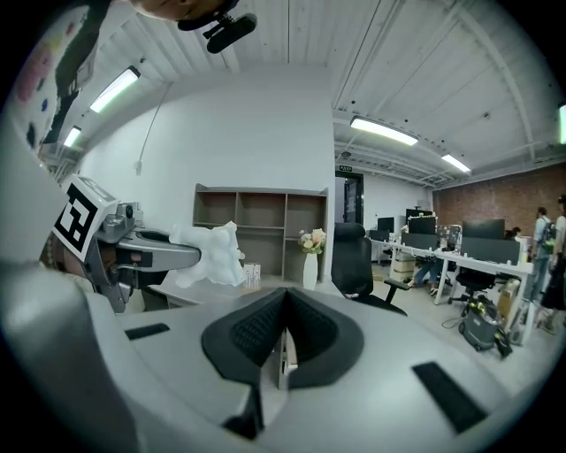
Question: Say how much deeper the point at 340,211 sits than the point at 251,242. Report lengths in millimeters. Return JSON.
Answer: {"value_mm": 3281}

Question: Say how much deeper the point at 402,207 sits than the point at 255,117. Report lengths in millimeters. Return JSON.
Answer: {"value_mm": 2829}

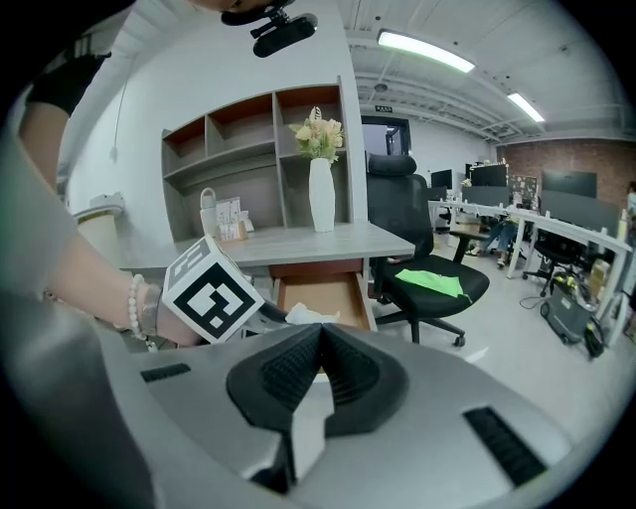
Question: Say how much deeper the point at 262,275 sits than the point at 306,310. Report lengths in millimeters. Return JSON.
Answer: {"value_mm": 81}

